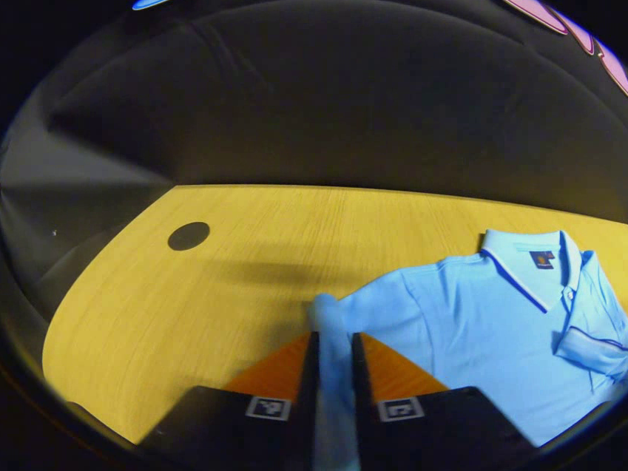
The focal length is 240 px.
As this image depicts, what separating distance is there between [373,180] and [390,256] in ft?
0.394

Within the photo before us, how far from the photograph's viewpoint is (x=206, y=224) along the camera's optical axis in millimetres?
258

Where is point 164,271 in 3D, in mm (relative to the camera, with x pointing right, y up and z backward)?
(-155, -42, -206)

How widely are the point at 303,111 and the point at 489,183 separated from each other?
25.1cm

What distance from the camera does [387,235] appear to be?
23.6cm

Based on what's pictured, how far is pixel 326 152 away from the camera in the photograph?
24.8 cm

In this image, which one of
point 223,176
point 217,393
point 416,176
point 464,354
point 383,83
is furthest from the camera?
point 223,176

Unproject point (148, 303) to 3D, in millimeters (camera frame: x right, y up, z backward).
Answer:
(-159, -72, -175)

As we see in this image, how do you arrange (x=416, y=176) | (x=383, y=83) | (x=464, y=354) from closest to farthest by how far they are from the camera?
(x=464, y=354) → (x=383, y=83) → (x=416, y=176)

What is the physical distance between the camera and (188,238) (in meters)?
0.241

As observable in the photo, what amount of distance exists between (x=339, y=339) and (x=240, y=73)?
0.267 m

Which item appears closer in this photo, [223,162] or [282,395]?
[282,395]

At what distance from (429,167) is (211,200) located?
27.8 centimetres

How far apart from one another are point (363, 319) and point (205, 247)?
0.175m

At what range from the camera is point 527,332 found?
126 millimetres

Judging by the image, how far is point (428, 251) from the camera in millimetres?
217

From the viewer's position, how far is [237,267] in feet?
0.692

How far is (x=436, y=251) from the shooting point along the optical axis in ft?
0.709

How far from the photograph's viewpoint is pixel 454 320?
6.09 inches

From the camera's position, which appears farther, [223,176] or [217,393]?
[223,176]

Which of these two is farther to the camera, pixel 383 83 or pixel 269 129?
pixel 269 129

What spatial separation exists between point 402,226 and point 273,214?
0.145m

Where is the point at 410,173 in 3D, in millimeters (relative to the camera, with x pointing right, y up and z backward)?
(115, 85, -258)
